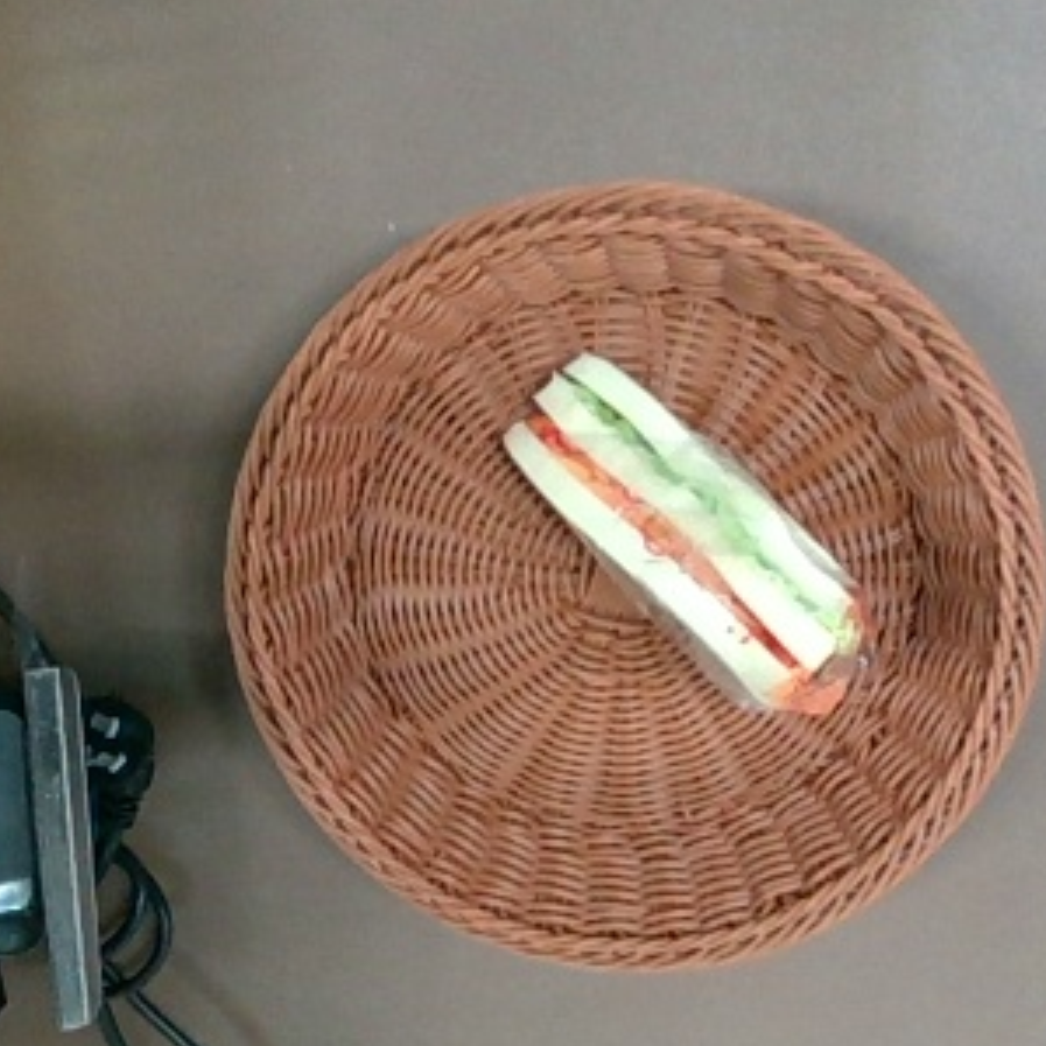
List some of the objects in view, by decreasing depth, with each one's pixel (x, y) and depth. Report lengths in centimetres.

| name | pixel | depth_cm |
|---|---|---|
| round wicker basket | [442, 676] | 55.0 |
| packaged sandwich | [757, 599] | 41.8 |

